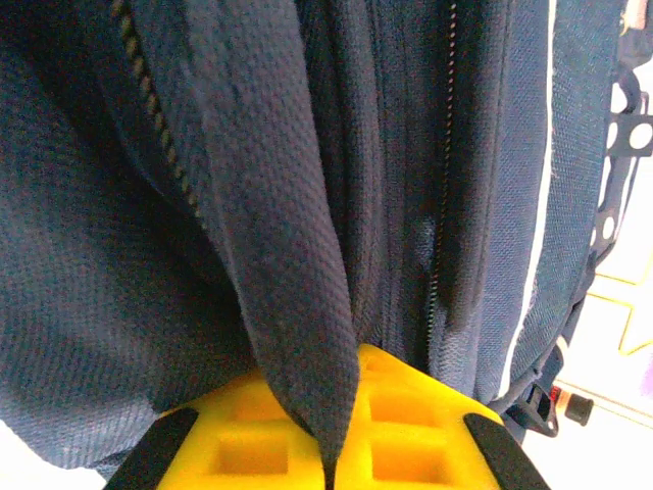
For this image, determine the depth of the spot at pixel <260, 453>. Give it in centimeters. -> about 6.0cm
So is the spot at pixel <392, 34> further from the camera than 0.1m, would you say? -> no
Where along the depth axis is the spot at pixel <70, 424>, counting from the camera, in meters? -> about 0.067m
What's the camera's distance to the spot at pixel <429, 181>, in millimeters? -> about 83mm
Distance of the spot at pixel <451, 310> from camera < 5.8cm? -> no
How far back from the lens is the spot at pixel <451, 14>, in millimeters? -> about 72mm
